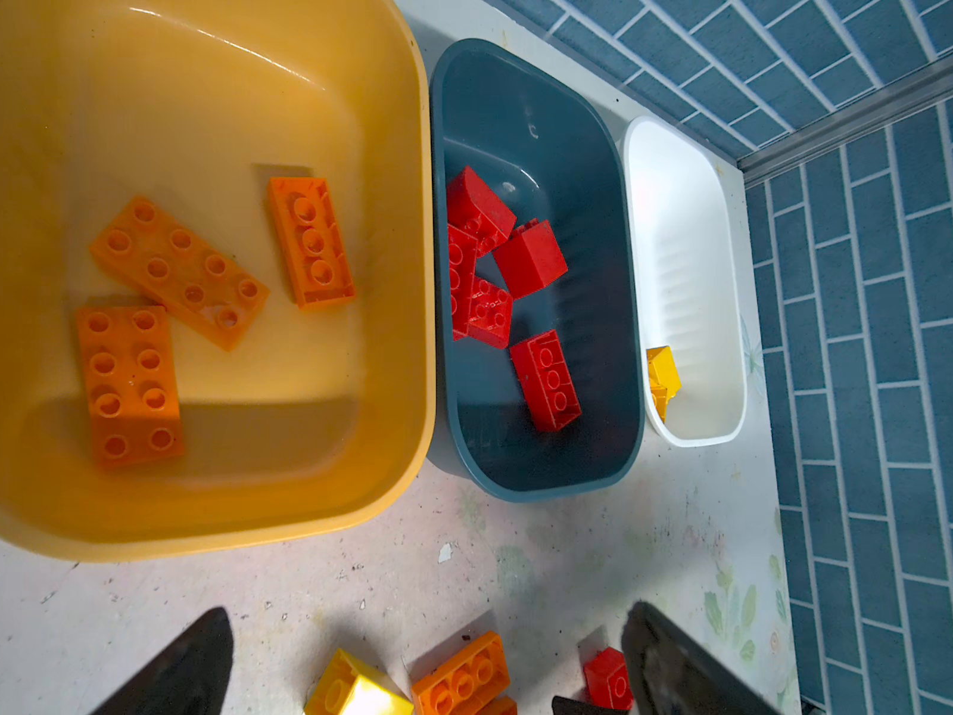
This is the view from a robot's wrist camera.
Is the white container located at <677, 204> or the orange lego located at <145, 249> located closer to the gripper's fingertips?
the orange lego
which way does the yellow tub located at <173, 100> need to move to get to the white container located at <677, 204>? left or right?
right
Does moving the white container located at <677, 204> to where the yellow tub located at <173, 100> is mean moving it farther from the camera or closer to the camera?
closer
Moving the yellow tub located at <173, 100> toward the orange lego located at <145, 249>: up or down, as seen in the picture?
down
